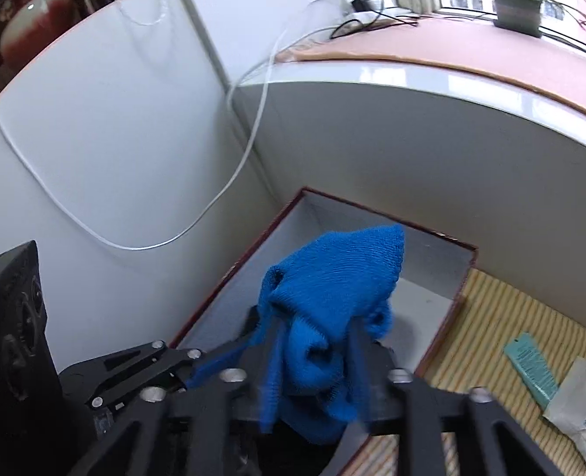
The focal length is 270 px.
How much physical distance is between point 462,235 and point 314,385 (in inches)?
8.90

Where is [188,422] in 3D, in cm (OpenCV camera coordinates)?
(-3.2, 5.3, 6.2)

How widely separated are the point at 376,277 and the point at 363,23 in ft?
1.499

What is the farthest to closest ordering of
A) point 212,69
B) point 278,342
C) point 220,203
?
point 220,203
point 212,69
point 278,342

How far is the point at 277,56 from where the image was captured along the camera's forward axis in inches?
12.71

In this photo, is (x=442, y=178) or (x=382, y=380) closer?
(x=382, y=380)

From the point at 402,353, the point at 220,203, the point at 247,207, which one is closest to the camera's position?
the point at 402,353

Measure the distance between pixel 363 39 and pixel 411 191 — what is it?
10.08 inches

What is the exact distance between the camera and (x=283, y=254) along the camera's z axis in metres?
0.291

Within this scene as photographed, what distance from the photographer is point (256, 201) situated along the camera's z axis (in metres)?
0.450

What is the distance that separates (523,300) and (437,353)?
0.387ft

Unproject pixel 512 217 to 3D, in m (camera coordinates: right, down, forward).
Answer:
(0.187, -0.021, 0.175)

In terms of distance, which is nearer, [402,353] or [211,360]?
[211,360]

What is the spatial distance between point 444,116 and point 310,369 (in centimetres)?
19.5

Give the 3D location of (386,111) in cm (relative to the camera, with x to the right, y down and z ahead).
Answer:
(7.8, -11.1, 20.5)

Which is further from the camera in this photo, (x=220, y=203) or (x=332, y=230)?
(x=220, y=203)

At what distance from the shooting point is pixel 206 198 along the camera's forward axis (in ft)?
1.258

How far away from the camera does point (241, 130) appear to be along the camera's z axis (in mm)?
375

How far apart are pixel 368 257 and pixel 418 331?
0.547ft

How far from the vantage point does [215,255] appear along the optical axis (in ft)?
1.423

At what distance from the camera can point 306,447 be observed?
18.3 cm

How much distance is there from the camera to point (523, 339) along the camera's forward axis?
0.603 ft

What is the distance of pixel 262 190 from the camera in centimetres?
45.0
